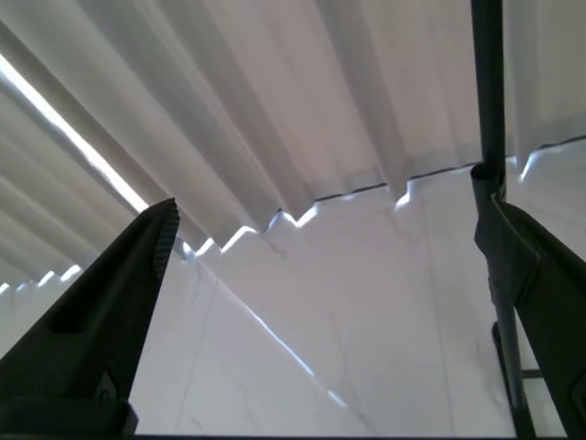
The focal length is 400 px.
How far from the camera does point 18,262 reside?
75.82 inches

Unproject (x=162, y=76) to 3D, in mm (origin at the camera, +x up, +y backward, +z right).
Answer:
(422, -1168, -382)

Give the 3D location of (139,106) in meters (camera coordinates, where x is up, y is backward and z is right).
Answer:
(0.353, -1.242, -0.479)

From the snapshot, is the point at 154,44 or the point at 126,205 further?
the point at 126,205

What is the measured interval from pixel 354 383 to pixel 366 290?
28.2 centimetres

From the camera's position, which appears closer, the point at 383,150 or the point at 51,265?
the point at 383,150

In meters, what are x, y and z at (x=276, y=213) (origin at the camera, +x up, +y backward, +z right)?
(0.026, -1.593, -0.066)

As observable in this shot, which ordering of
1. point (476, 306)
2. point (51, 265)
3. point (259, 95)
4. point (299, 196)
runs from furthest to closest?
point (51, 265)
point (299, 196)
point (259, 95)
point (476, 306)

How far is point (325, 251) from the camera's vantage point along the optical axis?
54.61 inches

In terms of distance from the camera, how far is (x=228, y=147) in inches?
53.86

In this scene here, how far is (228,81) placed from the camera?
1199 millimetres

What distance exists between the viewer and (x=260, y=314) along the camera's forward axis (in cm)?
133.3

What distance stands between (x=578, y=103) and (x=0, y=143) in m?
1.891

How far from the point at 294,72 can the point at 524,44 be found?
61.3 centimetres

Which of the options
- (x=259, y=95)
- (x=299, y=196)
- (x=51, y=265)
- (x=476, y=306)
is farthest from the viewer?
(x=51, y=265)

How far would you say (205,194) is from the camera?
1.510 meters

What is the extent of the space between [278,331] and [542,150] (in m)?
1.025

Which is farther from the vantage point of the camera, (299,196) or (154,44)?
(299,196)

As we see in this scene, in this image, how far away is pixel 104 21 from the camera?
1.042m

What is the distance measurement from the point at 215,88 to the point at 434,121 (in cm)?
69.0

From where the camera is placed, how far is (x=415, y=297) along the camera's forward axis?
3.746ft

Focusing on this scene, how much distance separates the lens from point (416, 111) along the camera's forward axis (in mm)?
1236

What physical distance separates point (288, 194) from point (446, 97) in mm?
628
